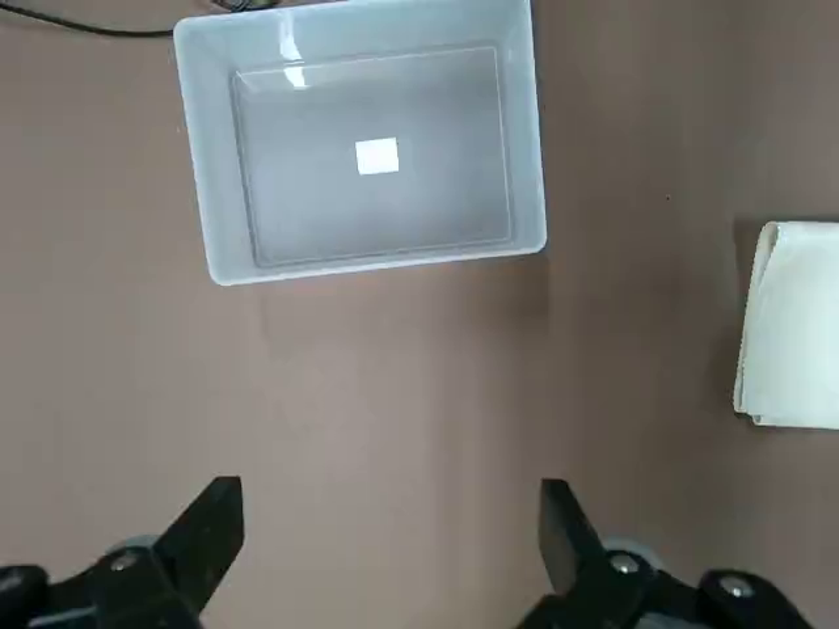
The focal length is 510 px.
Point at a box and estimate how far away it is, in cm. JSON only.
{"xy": [195, 157], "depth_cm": 47.1}
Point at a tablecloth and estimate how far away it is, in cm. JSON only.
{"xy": [793, 329], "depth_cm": 58.2}
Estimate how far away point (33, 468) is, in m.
0.610
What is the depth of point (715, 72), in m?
0.556
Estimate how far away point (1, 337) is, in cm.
58.9
